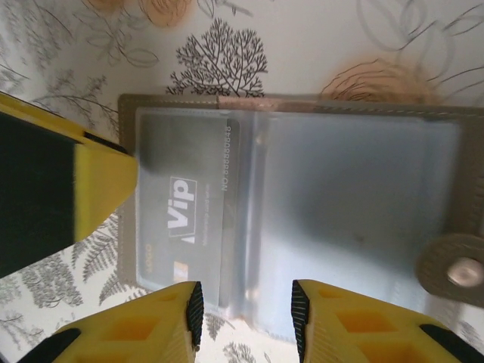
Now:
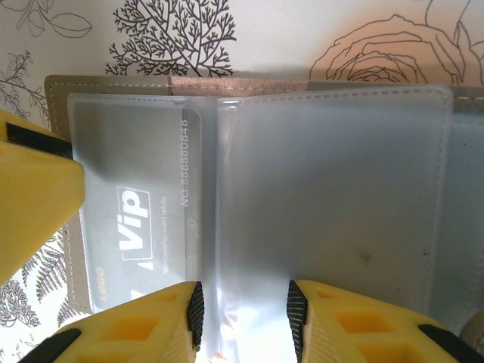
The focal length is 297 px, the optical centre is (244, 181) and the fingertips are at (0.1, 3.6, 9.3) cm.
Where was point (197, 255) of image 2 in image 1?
[232, 229]
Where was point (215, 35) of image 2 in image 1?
[252, 68]
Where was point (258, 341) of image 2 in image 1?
[276, 302]
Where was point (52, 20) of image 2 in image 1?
[127, 54]
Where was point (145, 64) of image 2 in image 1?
[198, 87]
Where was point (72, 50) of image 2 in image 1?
[140, 76]
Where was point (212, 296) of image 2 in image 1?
[242, 263]
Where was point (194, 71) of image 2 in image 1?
[235, 93]
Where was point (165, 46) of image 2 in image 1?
[215, 75]
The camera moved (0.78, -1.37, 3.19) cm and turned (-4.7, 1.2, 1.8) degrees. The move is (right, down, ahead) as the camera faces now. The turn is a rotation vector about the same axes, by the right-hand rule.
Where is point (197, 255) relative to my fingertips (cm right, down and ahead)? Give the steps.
In image 1: (232, 229)
Lens distortion: small
Without the rotation = (232, 229) rotated by (4.7, -1.2, -1.8) degrees = (227, 205)
Disparity in y = 205 - 255 = -50 px
Pixels from centre = 205 - 181 = 24 px
Depth = (focal length * move down - pixels from centre * move ahead) / disparity = (297 * (-1.37) - 24 * 3.19) / (-50) = (-406.89 - 76.56) / (-50) = -483.45 / (-50) = 9.7 cm
Right of the camera = (x - centre x) * depth / focal length = (197 - 244) * 9.7 / 297 = -1.5 cm
Down from the camera = (y - centre y) * depth / focal length = (255 - 181) * 9.7 / 297 = 2.4 cm
Offset = (right, down, depth) - fingertips = (-1.5, 2.4, 9.7) - (0.1, 3.6, 9.3) = (-1.6, -1.2, 0.4) cm
If I closed now, would that point be between the fingertips? maybe
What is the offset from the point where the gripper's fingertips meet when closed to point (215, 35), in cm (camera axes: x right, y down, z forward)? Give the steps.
In image 1: (252, 68)
Lens distortion: small
Without the rotation = (252, 68) rotated by (4.7, -1.2, -1.8) degrees = (242, 39)
Disparity in x = 242 - 215 = 27 px
Pixels from centre = 242 - 244 = -2 px
Depth = (focal length * move right - pixels from centre * move ahead) / disparity = (297 * 0.78 - (-2) * 3.19) / 27 = (231.66 - (-6.38)) / 27 = 238.04 / 27 = 8.8 cm
Right of the camera = (x - centre x) * depth / focal length = (215 - 244) * 8.8 / 297 = -0.9 cm
Down from the camera = (y - centre y) * depth / focal length = (35 - 181) * 8.8 / 297 = -4.3 cm
Offset = (right, down, depth) - fingertips = (-0.9, -4.3, 8.8) - (0.1, 3.6, 9.3) = (-1.0, -7.9, -0.5) cm
If I closed now, would that point be between the fingertips? no
